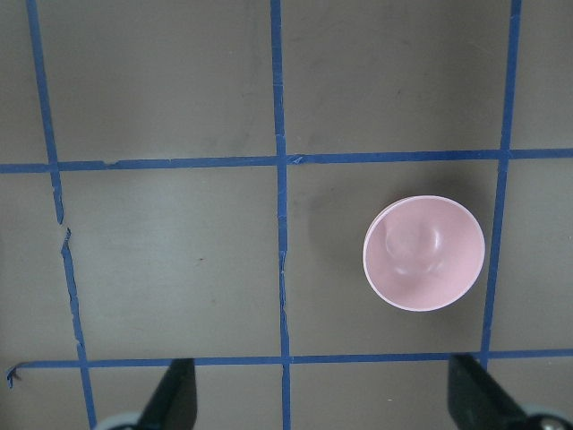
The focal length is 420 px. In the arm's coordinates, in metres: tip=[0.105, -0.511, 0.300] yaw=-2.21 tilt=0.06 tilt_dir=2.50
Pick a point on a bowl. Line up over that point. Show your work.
Bowl: at (424, 244)
Going straight down, the gripper lands at: (301, 223)
Gap right in the picture ≈ 0.135 m
Gap up in the picture ≈ -0.026 m
Picture right, in the arm's axes = (cos(yaw), sin(yaw)) = (cos(-2.21), sin(-2.21)) = (-0.597, -0.803)
Picture up, in the arm's axes = (-sin(yaw), cos(yaw)) = (0.803, -0.597)
Move = gap right × picture right + gap up × picture up = 0.135 × (-0.597, -0.803) + (-0.026) × (0.803, -0.597) = (-0.101, -0.093) m
New position = tip + move = (0.105, -0.511) + (-0.101, -0.093) = (0.004, -0.604) m
Length of the move = √((-0.101)² + (-0.093)²) = 0.137 m
Lined up before moving (within 0.02 m)? 0.137 ≥ 0.02, so no
